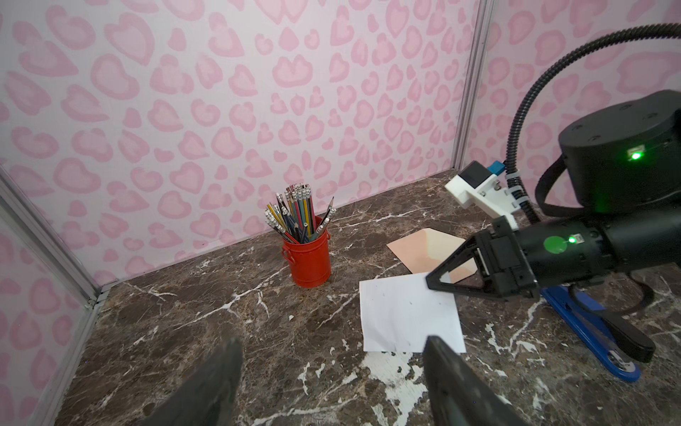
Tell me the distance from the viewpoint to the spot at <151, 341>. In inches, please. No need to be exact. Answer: About 18in.
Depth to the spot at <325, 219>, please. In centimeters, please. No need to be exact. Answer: About 42cm.
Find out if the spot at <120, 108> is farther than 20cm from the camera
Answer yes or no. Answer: yes
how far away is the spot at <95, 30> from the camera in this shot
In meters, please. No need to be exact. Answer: It's 0.42m away.
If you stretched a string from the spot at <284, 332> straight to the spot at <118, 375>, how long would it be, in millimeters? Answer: approx 282mm
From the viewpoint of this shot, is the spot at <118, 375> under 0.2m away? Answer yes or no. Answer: no
